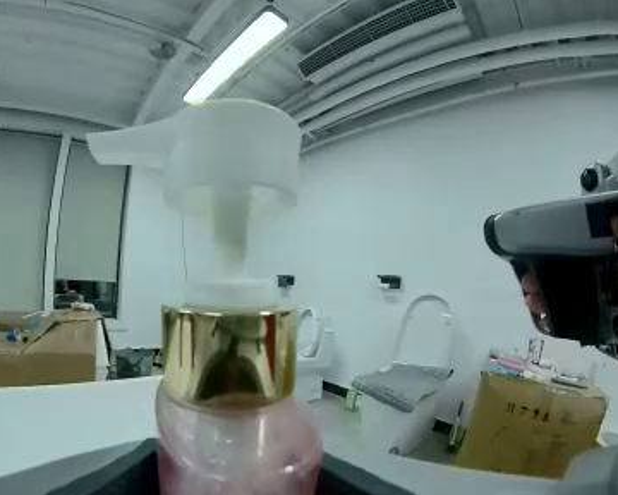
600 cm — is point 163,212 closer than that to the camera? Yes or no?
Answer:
yes
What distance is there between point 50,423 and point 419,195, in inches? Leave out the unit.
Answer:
105.1
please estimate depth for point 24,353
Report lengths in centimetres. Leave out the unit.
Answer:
76.4
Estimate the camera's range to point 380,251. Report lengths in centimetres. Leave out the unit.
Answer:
244.2
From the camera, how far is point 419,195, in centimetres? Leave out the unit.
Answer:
232.8
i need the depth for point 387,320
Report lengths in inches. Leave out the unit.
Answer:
88.7
